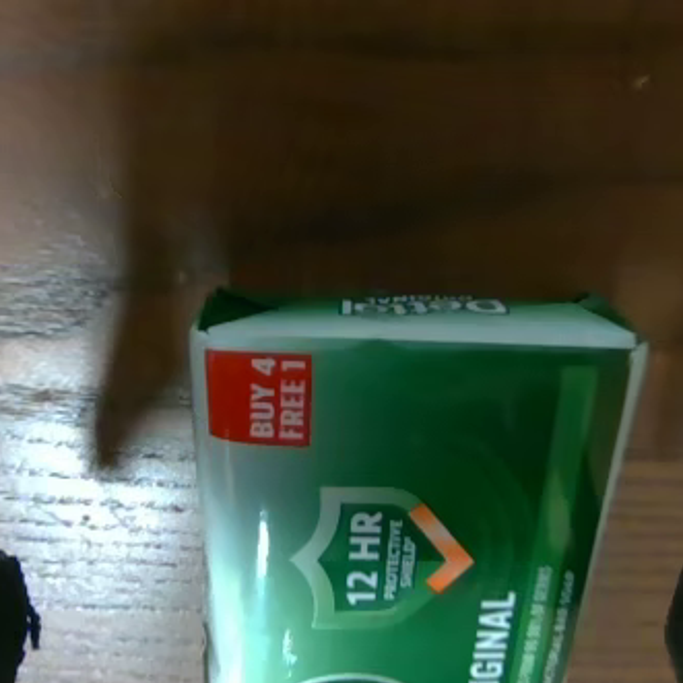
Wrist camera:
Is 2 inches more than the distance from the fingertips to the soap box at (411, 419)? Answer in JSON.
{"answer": true}
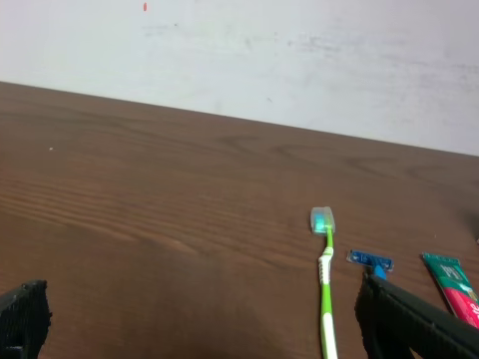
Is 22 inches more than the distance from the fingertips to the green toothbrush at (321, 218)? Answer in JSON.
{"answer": true}
